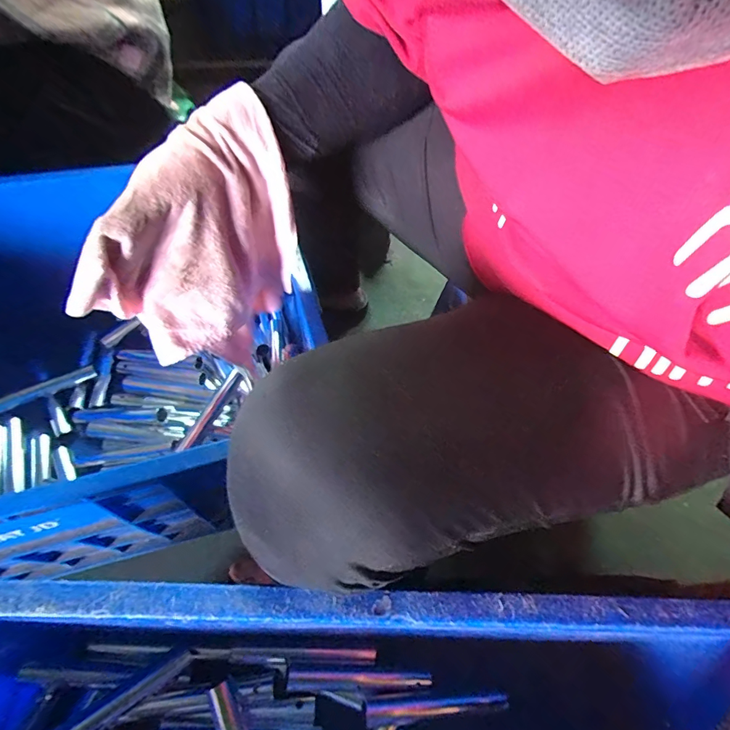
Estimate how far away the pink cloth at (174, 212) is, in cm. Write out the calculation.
Edge pixels: (266, 110), (152, 348)
Actual span ≈ 24.3 cm
Apparent span = sqrt((266 - 152)^2 + (348 - 110)^2) = 264 px
Focal length ≈ 420 px
Distance from the camera = focal length * actual span / apparent span = 420 * 24.3 / 264 = 38.7 cm
